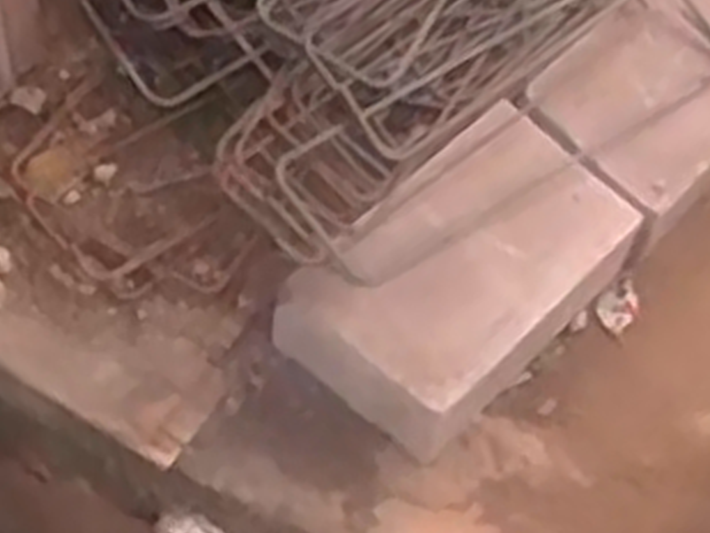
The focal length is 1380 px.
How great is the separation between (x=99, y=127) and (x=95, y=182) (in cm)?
6.2

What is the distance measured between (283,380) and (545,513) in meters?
0.282

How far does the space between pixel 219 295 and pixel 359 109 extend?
230 mm

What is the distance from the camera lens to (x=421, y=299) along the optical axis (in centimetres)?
126.3

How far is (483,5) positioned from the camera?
142.2 centimetres

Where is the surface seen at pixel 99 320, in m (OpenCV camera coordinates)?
(-0.248, 0.053, 1.340)

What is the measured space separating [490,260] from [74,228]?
419 mm

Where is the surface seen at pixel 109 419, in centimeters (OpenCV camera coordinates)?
(-22.9, 14.2, 128.2)

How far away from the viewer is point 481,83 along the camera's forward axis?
1389mm

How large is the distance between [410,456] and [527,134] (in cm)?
34.0

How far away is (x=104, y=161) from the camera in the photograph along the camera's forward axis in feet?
4.654

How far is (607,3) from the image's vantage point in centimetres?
144.0

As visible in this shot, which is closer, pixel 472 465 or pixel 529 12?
pixel 472 465

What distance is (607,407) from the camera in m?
1.351

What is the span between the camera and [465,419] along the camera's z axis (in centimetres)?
132.0

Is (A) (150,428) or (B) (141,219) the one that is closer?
(A) (150,428)

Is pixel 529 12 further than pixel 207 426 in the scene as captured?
Yes

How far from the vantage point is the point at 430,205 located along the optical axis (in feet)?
4.320

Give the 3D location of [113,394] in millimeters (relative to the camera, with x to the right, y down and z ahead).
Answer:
(-226, 120, 1291)

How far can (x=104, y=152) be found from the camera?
1.423 meters

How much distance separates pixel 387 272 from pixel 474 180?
0.455 feet
